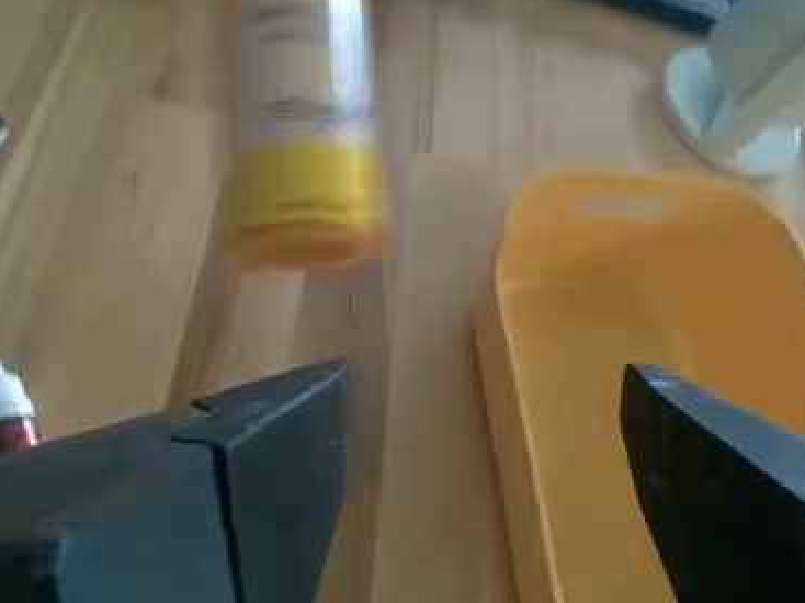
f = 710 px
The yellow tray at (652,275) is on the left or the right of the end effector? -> Confirmed: right.
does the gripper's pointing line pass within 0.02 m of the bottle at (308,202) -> No.
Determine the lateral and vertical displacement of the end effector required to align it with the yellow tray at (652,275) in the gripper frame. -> The gripper should go 103 mm right and 75 mm down.
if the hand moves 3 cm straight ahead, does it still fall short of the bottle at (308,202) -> Yes.
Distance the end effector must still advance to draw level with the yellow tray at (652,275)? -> 242 mm.
